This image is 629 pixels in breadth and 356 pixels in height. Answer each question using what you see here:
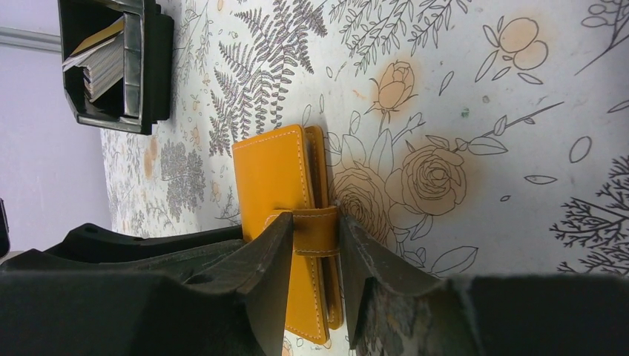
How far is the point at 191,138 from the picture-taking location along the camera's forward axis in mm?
295

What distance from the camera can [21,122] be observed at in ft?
2.169

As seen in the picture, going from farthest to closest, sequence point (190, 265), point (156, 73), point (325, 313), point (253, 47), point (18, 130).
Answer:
point (18, 130)
point (156, 73)
point (253, 47)
point (190, 265)
point (325, 313)

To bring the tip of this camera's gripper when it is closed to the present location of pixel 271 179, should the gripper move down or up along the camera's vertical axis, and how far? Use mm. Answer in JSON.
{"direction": "up", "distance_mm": 20}

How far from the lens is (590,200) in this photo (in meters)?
0.084

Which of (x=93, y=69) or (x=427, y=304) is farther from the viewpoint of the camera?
(x=93, y=69)

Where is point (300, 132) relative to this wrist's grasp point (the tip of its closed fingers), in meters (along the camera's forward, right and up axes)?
(0.003, -0.007, 0.042)

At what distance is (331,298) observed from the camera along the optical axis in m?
0.161

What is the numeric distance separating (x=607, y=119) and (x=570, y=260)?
0.039 meters

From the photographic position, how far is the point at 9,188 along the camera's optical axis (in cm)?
63.3

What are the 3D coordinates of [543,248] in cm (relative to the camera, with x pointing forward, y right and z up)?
(9.3, 6.6, -1.9)

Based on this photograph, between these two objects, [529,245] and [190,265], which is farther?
[190,265]

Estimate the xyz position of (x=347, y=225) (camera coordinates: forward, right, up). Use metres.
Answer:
(0.124, 0.012, -0.017)

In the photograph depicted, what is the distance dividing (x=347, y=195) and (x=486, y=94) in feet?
0.237

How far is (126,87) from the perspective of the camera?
0.964 ft

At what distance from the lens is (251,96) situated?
0.209 m

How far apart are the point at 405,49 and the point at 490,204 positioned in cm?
6.5

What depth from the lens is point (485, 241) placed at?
106 millimetres

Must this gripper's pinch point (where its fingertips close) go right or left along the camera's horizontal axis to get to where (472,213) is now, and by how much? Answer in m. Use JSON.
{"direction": "right", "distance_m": 0.053}

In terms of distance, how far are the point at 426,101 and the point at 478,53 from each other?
0.022m

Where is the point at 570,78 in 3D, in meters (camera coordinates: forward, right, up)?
(0.085, 0.068, 0.028)

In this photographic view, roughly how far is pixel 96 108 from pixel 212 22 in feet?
0.607

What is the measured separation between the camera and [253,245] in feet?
0.332

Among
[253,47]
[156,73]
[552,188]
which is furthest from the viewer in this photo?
[156,73]

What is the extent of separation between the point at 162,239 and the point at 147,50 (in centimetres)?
17.7

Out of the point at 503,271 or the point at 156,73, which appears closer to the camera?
the point at 503,271

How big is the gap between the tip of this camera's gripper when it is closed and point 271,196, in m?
0.039
